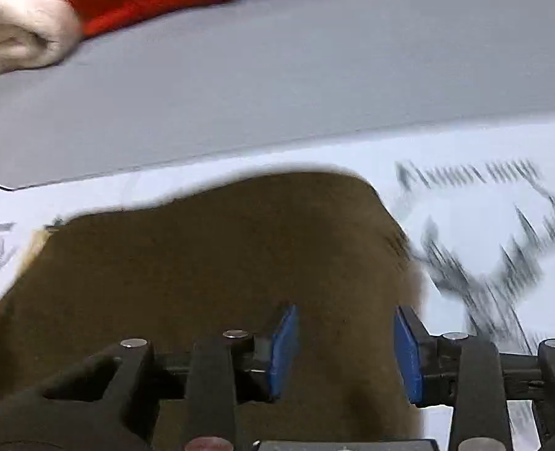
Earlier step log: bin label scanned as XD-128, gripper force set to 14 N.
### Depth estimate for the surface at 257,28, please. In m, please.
0.78 m

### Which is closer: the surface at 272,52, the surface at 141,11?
The surface at 272,52

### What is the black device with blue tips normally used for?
Gripping and picking up objects

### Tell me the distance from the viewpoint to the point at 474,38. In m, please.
0.55 m

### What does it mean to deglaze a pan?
Loosening browned bits with liquid

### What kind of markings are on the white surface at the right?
Blurry dark grey markings

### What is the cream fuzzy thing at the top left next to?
It is next to something bright red.

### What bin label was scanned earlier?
XD-128

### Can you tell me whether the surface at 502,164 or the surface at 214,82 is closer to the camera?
The surface at 502,164

